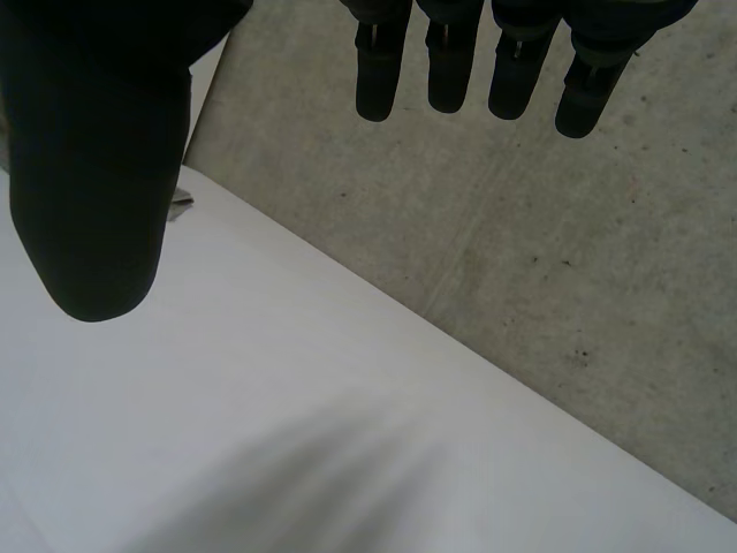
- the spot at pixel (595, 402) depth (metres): 0.578
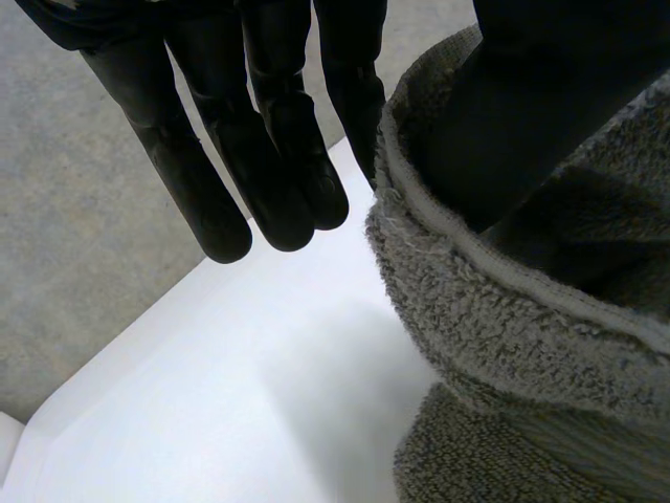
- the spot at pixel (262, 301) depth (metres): 0.457
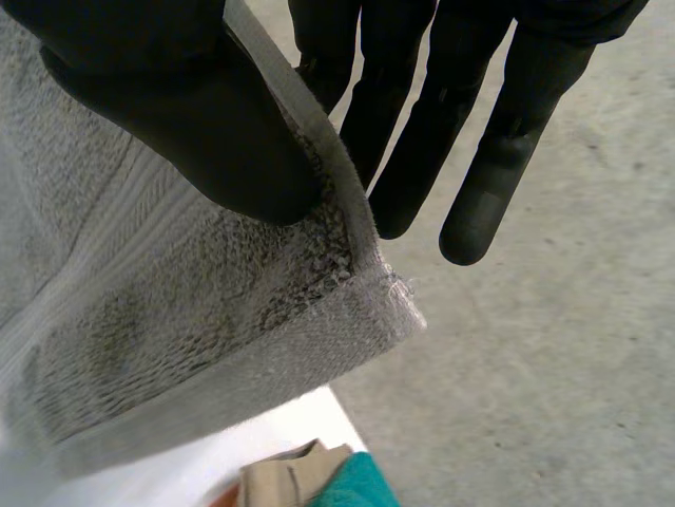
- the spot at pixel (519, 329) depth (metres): 0.628
